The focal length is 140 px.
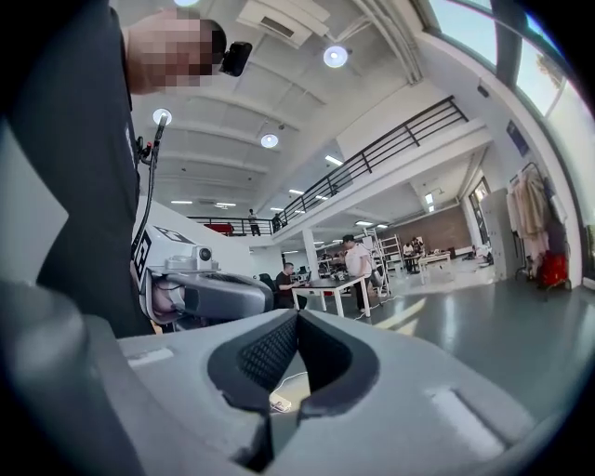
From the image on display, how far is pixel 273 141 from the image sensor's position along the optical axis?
3.725 meters

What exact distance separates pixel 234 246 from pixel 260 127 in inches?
173.72

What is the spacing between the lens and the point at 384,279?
3.370m

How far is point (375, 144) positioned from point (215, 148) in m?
5.603

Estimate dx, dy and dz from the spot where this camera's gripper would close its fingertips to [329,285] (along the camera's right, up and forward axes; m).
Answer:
(0.455, -0.651, 1.905)

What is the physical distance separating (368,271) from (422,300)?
1200 mm

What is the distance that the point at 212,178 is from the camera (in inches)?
228.39

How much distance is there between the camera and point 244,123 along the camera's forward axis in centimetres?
403.4

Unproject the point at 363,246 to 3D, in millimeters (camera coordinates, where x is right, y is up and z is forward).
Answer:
(1196, -156, 2518)

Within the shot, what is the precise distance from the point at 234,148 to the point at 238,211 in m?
4.368

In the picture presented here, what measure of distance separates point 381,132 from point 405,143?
764 mm

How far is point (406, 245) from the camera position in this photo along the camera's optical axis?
17.483ft

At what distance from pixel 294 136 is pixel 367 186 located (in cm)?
389.8

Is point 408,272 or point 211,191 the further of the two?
point 211,191

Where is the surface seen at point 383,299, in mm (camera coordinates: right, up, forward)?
(1888, -1378, 2751)

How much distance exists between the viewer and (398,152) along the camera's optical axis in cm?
251.8

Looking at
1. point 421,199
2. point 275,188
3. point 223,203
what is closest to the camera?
point 421,199

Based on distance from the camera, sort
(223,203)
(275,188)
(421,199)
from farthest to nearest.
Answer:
(223,203) > (275,188) > (421,199)

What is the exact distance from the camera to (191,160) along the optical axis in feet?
14.581

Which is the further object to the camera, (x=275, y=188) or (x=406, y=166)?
(x=275, y=188)

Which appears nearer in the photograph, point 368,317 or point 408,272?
point 368,317

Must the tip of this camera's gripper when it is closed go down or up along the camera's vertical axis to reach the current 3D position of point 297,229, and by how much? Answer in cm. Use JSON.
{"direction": "up", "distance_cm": 39.6}

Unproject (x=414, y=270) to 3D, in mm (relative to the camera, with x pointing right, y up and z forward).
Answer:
(5063, -1392, 5145)

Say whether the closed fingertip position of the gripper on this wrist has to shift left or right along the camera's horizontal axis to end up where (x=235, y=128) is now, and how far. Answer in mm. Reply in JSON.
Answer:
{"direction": "left", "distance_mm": 2317}

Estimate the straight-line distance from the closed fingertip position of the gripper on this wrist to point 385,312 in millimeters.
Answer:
2760

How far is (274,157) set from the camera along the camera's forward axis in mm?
5820

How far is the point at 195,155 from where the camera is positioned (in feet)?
14.548
